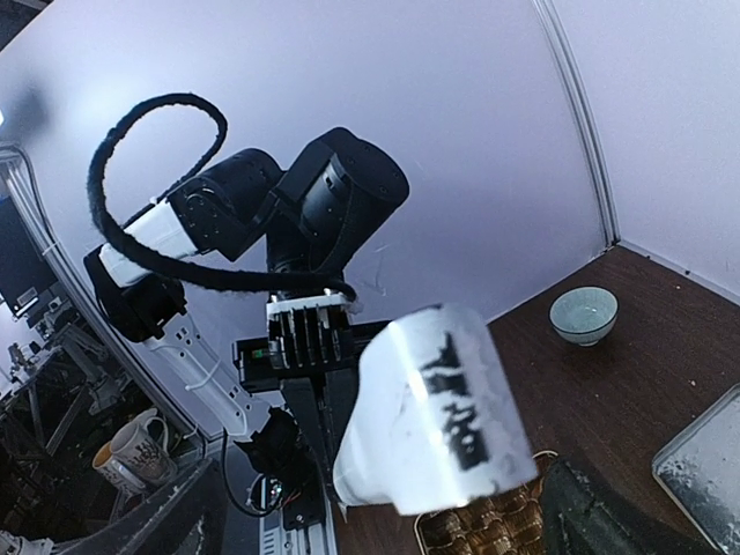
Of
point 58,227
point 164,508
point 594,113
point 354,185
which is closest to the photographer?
point 164,508

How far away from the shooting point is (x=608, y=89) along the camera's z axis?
56.4 cm

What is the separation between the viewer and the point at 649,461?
0.35 meters

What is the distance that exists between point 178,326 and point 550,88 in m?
0.74

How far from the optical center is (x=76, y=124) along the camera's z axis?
510 millimetres

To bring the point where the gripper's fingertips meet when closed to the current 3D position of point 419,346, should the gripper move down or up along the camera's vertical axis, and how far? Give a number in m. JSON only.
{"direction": "up", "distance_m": 0.046}

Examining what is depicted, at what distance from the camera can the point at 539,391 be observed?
530 millimetres

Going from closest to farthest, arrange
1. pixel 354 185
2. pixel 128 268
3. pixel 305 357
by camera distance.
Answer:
pixel 305 357 < pixel 354 185 < pixel 128 268

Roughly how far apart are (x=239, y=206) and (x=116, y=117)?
0.48 m

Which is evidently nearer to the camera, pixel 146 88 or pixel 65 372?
pixel 146 88

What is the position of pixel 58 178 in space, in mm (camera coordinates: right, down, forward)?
(-575, -174, 534)

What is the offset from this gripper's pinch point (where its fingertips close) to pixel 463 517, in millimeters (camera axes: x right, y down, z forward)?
(100, 228, 298)

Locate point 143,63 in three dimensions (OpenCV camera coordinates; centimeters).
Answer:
(-38.1, -34.8, 50.1)

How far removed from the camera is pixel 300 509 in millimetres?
516

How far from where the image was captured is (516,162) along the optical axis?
0.68 meters

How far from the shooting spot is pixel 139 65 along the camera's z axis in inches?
19.74

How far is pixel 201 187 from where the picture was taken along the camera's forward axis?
0.25m

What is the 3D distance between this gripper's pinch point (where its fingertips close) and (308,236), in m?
0.19

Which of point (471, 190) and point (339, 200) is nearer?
point (339, 200)

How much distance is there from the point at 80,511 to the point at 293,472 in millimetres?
2513

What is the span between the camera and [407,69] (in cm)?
58.8

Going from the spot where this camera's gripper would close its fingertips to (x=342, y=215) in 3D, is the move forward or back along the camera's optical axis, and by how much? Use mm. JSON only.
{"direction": "forward", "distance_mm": 144}

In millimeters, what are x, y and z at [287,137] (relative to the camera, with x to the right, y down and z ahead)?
(-142, -222, 595)

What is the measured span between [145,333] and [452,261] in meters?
0.53

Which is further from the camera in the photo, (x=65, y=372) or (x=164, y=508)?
(x=65, y=372)

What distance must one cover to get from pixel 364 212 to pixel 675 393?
1.570 ft

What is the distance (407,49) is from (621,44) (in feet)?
1.18
